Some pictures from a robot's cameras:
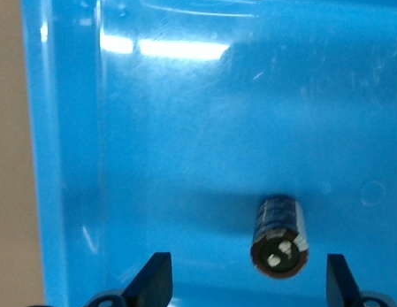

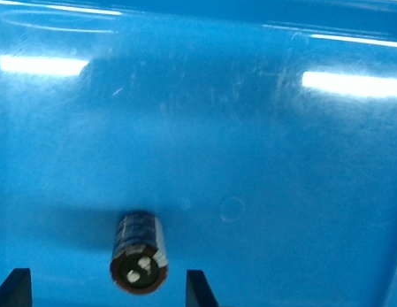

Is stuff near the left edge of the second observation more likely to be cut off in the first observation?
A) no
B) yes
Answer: A)
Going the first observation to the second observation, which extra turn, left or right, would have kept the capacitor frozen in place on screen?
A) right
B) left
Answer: B)
